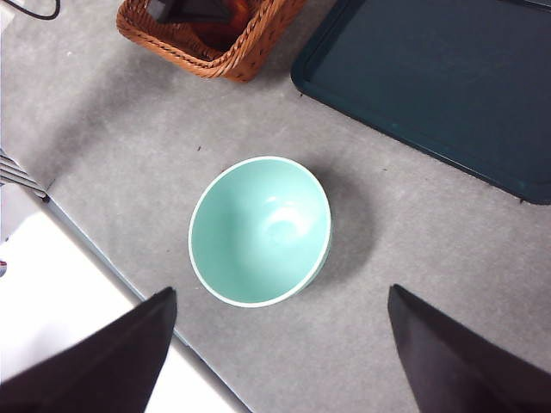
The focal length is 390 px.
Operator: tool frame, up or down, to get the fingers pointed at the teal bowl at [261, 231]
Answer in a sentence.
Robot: For pointing at the teal bowl at [261, 231], the required vertical shift in the gripper's own frame is down.
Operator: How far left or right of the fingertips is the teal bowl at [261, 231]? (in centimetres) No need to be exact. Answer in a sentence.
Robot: The horizontal offset in the image from the tool tip to the teal bowl is 2 centimetres left.
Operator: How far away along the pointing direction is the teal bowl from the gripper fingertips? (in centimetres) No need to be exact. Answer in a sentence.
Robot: Along the gripper's pointing direction, the teal bowl lies ahead of the fingertips by 22 centimetres.
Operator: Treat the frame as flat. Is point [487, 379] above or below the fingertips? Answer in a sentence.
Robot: Point [487, 379] appears below the fingertips in the frame.
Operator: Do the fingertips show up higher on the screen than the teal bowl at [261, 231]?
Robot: No.
